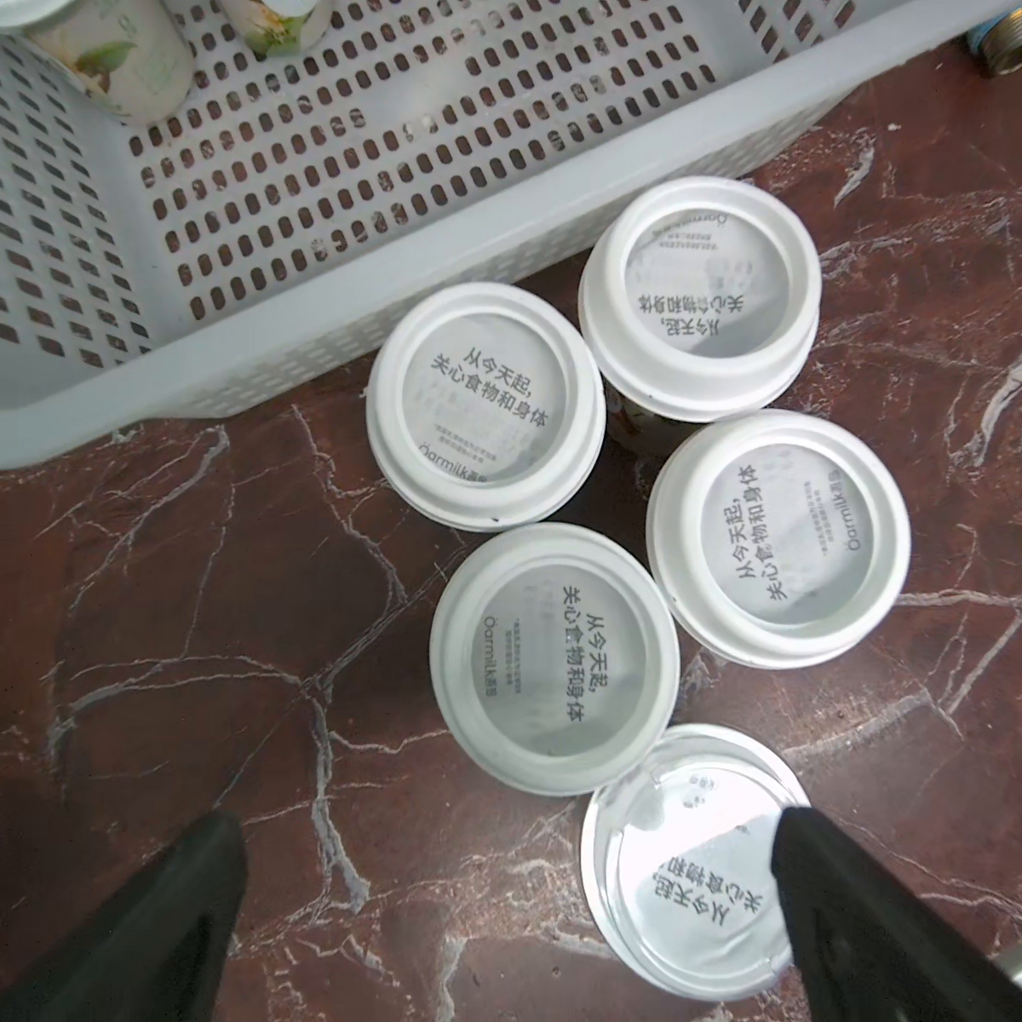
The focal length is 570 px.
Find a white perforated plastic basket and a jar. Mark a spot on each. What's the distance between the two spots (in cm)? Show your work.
White perforated plastic basket: pixel (23, 243), depth ≈ 19.7 cm
Jar: pixel (698, 295), depth ≈ 18.4 cm
Gap in the image plane ≈ 23.0 cm
Depth gap = 19.7 - 18.4 = 1.3 cm
Straight-line distance = √(gap in the image plane² + depth gap²) = √(23.0² + 1.3²) = 23.0 cm
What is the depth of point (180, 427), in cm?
24.6
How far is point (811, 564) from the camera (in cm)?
17.2
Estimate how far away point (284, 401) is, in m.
0.248
